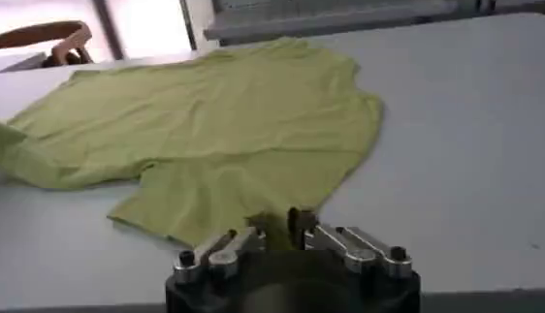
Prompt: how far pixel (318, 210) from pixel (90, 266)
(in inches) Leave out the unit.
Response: 6.3

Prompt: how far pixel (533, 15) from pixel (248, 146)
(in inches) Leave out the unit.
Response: 26.5

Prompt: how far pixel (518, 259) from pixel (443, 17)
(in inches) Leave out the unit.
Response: 46.2

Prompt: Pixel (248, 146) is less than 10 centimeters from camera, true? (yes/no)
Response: No

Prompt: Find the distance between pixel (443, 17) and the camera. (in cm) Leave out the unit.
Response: 111.7

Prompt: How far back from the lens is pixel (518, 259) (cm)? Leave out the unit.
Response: 18.6

